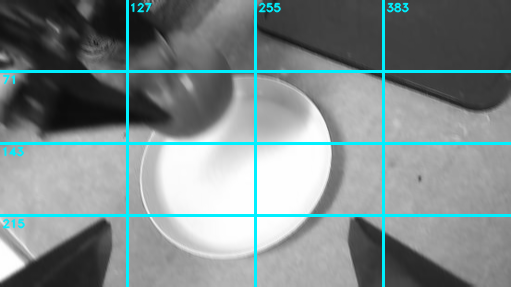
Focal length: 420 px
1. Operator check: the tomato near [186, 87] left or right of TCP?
Left.
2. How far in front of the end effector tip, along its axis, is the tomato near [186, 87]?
0.148 meters.
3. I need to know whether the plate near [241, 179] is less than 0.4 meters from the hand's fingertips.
Yes.
